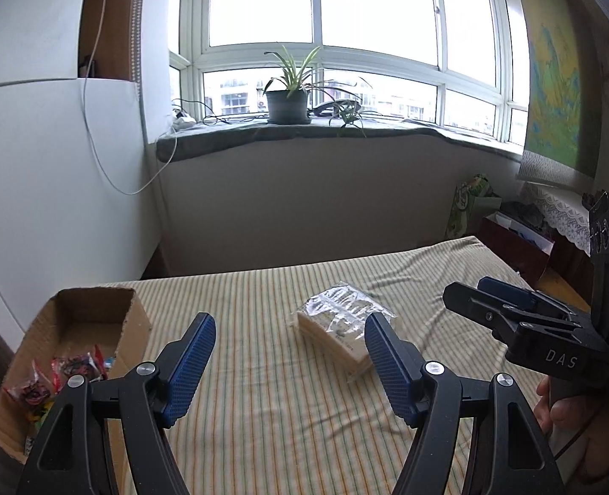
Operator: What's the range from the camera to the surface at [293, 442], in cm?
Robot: Around 19 cm.
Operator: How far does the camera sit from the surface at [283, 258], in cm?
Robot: Around 89 cm.
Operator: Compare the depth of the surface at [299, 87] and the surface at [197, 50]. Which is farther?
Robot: The surface at [197, 50].
